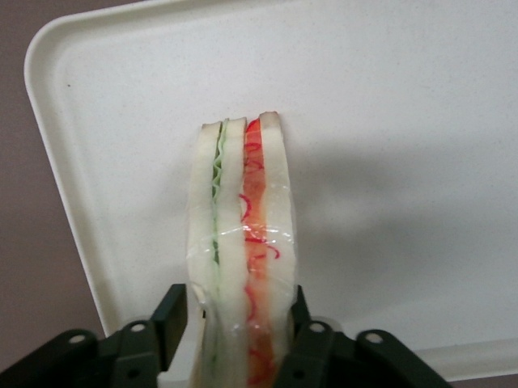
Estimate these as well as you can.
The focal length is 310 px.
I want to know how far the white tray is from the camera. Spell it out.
nineteen centimetres

